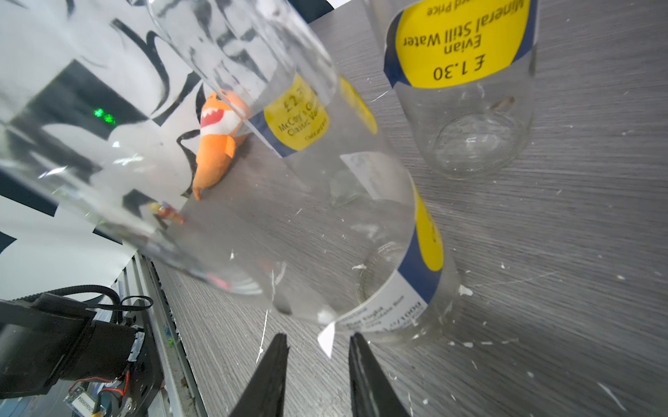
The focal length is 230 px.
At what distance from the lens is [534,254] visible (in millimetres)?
132

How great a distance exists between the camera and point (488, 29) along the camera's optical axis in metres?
0.09

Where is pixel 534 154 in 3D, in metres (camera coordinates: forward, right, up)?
(0.156, 0.143, 0.035)

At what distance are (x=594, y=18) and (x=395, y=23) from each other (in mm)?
204

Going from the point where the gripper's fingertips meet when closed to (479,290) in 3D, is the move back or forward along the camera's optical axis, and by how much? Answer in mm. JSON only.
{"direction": "forward", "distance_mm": 44}

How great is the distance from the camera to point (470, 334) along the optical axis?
0.13 m

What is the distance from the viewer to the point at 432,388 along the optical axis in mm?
130

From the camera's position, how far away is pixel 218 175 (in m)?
0.07

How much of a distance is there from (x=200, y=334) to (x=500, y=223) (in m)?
0.32

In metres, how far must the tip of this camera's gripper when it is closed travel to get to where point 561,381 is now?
0.11

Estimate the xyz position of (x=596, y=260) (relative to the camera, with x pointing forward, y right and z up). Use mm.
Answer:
(117, 138, -23)

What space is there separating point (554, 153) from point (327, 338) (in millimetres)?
195

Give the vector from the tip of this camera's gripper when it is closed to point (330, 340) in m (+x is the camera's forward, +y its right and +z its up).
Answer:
(0.084, 0.006, -0.043)

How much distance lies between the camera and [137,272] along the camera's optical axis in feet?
1.62

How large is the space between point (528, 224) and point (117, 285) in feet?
2.35

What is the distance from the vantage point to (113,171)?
0.141 feet

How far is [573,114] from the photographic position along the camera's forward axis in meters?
0.15

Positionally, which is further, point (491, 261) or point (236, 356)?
point (236, 356)

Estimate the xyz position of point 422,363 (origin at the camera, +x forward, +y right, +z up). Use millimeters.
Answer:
(138, 60, -85)

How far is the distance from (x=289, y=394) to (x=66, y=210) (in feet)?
1.96

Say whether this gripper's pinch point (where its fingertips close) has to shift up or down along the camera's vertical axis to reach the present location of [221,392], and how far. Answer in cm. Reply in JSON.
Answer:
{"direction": "down", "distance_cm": 10.7}

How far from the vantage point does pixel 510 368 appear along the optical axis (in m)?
0.12

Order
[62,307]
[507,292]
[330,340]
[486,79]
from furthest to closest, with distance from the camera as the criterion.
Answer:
[62,307] > [330,340] > [507,292] > [486,79]

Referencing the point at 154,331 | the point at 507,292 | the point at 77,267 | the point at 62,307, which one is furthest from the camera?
the point at 77,267

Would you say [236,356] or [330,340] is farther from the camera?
[236,356]

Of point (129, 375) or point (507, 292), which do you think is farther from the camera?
point (129, 375)

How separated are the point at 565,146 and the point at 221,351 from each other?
1.072 feet
